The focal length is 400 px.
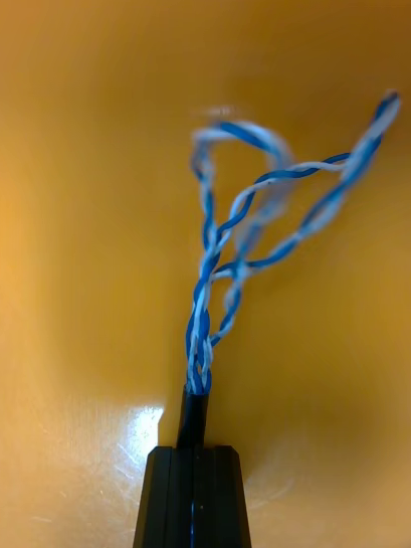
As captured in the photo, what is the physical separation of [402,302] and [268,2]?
0.218 ft

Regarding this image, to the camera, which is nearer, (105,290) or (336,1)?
(336,1)

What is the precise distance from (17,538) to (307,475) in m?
0.090

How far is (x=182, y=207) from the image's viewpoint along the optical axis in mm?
86

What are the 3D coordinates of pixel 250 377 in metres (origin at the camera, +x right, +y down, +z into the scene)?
(0.011, 0.025, 0.096)

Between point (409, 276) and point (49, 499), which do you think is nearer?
point (409, 276)

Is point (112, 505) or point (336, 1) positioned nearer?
point (336, 1)

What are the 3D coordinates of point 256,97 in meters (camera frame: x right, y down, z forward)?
(0.010, -0.035, 0.079)

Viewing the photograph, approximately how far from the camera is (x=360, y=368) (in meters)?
0.092

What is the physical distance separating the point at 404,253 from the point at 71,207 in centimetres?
7.3

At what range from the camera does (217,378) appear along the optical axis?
3.82 inches

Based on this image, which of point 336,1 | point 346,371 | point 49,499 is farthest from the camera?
point 49,499

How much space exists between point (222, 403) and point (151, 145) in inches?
2.49

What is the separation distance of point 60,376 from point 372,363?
0.250 ft

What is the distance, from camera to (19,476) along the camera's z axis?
11.3 cm

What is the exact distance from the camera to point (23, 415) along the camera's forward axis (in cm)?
10.6

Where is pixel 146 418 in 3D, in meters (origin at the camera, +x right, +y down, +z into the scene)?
(-0.015, 0.037, 0.102)

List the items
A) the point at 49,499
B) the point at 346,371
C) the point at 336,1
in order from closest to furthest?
the point at 336,1 → the point at 346,371 → the point at 49,499

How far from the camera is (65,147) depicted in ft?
0.280

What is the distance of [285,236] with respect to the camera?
86 mm

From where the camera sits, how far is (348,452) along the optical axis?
0.323 feet

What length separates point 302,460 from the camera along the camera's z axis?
10.0 centimetres
